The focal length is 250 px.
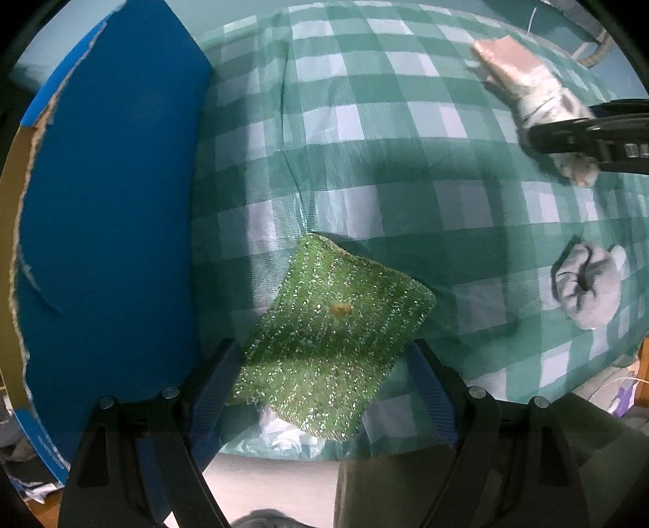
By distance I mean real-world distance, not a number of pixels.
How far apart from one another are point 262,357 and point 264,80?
0.176 meters

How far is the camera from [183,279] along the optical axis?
119 millimetres

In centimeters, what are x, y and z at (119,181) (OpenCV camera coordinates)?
(-8.6, -3.9, 7.3)

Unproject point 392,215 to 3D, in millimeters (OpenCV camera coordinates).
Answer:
(36, -30, 122)

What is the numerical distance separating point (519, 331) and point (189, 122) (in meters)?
0.246

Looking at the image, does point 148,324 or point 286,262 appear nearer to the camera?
point 148,324

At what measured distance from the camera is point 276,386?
0.116 m

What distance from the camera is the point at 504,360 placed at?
4.47 inches

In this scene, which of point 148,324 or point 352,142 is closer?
point 148,324

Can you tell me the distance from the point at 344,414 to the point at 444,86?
0.212m

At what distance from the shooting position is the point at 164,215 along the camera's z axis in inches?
4.21

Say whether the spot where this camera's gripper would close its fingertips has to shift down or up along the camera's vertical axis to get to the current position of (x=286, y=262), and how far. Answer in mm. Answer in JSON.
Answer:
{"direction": "up", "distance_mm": 40}

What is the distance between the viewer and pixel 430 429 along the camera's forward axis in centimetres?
11.7

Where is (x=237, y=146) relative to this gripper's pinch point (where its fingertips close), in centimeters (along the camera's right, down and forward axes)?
(-5.2, -11.1, 0.0)

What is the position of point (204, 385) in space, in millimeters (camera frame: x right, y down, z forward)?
(-42, 40, 75)

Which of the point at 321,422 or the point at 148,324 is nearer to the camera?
the point at 148,324

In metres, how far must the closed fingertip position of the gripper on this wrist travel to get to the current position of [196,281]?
0.079

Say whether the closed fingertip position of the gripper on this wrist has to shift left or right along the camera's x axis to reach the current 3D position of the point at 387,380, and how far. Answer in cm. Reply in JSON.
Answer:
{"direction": "right", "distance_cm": 3.5}

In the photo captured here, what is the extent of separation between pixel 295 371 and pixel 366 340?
0.124 feet

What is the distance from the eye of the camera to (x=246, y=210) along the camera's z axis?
0.130 meters

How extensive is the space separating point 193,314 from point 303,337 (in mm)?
64

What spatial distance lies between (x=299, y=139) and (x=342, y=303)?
0.308 ft

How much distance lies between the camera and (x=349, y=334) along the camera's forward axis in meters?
0.114

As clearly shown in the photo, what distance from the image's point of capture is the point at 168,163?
0.358 feet

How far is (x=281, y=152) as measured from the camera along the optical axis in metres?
0.128
